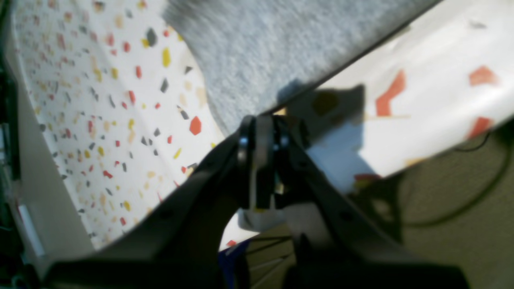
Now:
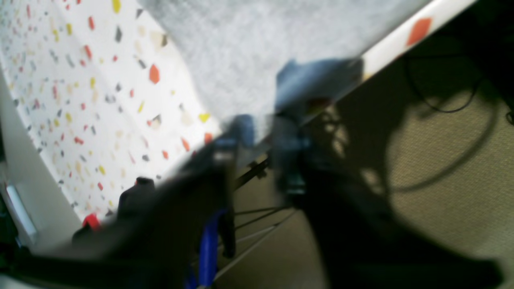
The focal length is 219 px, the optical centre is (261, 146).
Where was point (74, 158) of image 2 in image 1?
[99, 190]
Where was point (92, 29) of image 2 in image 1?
[138, 77]
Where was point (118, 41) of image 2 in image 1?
[163, 91]
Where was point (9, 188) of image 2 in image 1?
[22, 206]
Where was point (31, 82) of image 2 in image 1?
[64, 112]
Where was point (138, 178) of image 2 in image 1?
hidden
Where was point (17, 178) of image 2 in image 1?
[32, 199]
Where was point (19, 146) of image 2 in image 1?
[41, 170]
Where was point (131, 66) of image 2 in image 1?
[173, 115]
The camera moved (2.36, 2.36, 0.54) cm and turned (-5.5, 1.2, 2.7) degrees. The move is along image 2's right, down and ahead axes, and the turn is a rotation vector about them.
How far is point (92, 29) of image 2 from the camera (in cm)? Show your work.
Same point in image 1: (138, 77)
Lens distortion: small
With the camera's turn undone = (138, 77) rotated by (5.5, -1.2, -2.7) degrees = (124, 58)
Disparity in x = 124 - 92 = 32 px
Pixels from centre = 124 - 261 = -137 px
Depth = (focal length * move right - pixels from centre * move ahead) / disparity = (219 * 2.36 - (-137) * 0.54) / 32 = (516.84 - (-73.98)) / 32 = 590.82 / 32 = 18.5 cm
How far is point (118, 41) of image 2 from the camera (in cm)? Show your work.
Same point in image 1: (163, 91)
Lens distortion: small
With the camera's turn undone = (163, 91) rotated by (5.5, -1.2, -2.7) degrees = (151, 72)
Disparity in x = 151 - 118 = 33 px
Pixels from centre = 151 - 261 = -110 px
Depth = (focal length * move right - pixels from centre * move ahead) / disparity = (219 * 2.36 - (-110) * 0.54) / 33 = (516.84 - (-59.4)) / 33 = 576.24 / 33 = 17.5 cm
